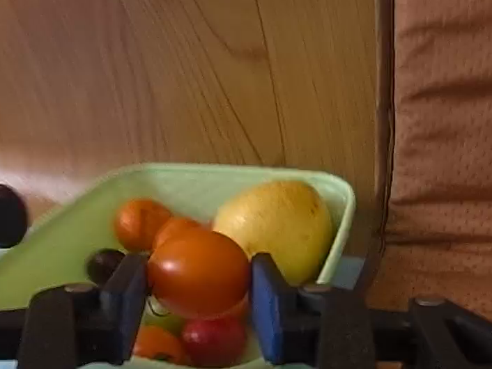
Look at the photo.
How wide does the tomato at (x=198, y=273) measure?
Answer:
~1.0 in
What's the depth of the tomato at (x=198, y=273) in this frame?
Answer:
~5.1 in
